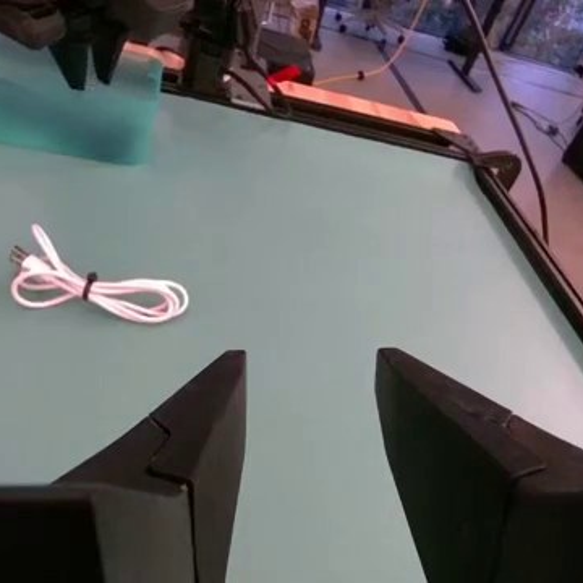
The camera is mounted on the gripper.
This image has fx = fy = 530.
> Along the direction of approach, how far does the teal container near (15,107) lie ahead of the tips? No need to be exact.
Around 0.38 meters.
> Is the gripper more to the left than the teal container is?
No.
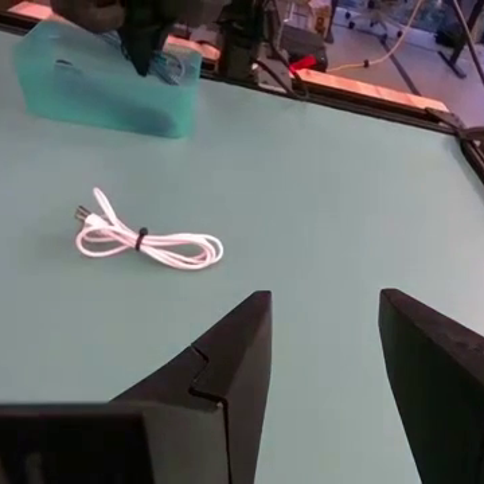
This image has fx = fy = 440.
> Along the direction of approach, how far does the teal bin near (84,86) lie ahead of the tips? No need to be exact.
Around 0.38 meters.
> Is the gripper more to the left than the teal bin is?
No.
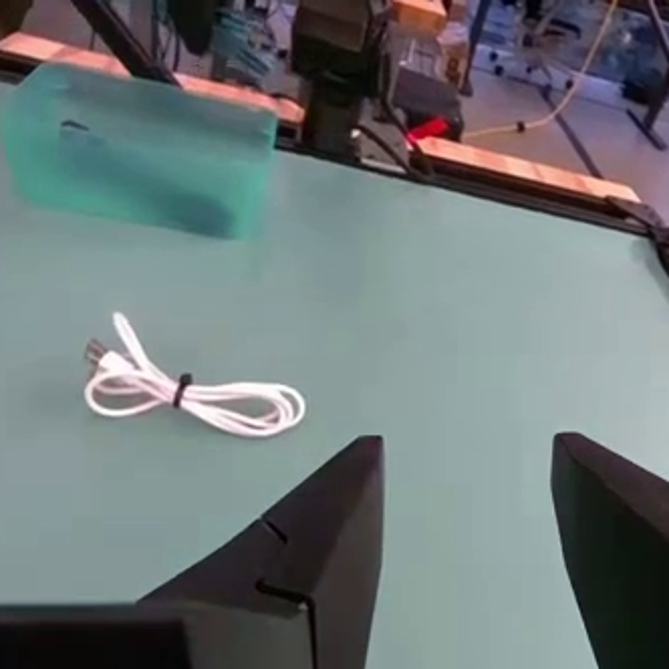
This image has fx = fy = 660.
> Along the direction of approach, how far does the teal container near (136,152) lie ahead of the tips? No need to be exact.
Around 0.38 meters.
> Is the gripper more to the left than the teal container is?
No.
